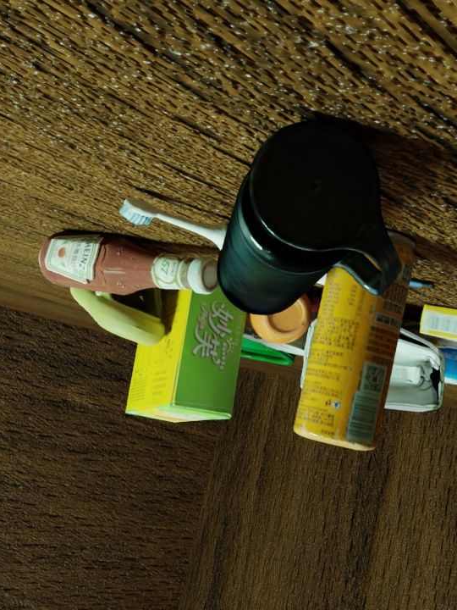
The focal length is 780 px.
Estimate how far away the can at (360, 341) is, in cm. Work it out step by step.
Edges: (390, 232), (345, 448)
True size ≈ 15.1 cm
Size in the image = √((390 - 345)² + (448 - 232)²) = 221 px
Distance from the camera = focal length × true size / size in the image = 780 × 15.1 / 221 = 53.3 cm
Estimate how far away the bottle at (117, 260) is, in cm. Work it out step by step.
Edges: (39, 255), (216, 277)
True size ≈ 17.5 cm
Size in the image = √((216 - 39)² + (277 - 255)²) = 178 px
Distance from the camera = focal length × true size / size in the image = 780 × 17.5 / 178 = 76.7 cm
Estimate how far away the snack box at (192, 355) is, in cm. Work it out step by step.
Edges: (185, 290), (185, 421)
True size ≈ 14.9 cm
Size in the image = 421 - 290 = 131 px
Distance from the camera = focal length × true size / size in the image = 780 × 14.9 / 131 = 88.7 cm
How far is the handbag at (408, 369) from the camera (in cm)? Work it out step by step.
Edges: (303, 359), (444, 374)
True size ≈ 15.5 cm
Size in the image = √((444 - 303)² + (374 - 359)²) = 142 px
Distance from the camera = focal length × true size / size in the image = 780 × 15.5 / 142 = 85.1 cm
